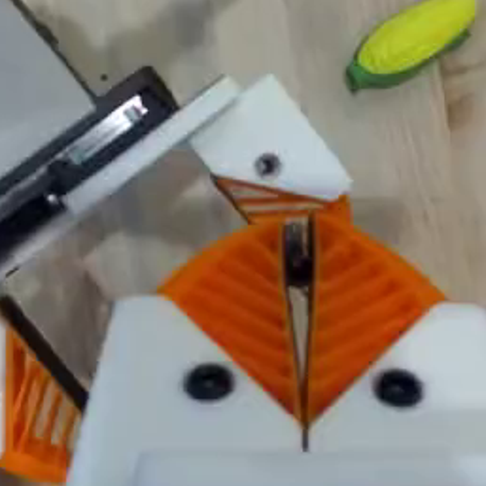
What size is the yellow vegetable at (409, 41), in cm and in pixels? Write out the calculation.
Physical span ~ 9.0 cm
Edge pixels: (345, 79), (474, 5)
Span in the image = sqrt((474 - 345)**2 + (79 - 5)**2) = 149 px
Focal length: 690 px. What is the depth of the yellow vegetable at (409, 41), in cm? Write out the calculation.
Depth = focal length * physical span / span in the image = 690 * 9.0 / 149 = 41.7 cm
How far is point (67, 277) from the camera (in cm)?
42.5
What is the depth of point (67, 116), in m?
0.23
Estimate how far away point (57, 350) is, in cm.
42.5
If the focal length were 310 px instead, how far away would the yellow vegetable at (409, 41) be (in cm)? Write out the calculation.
Depth = focal length * physical span / span in the image = 310 * 9.0 / 149 = 18.7 cm
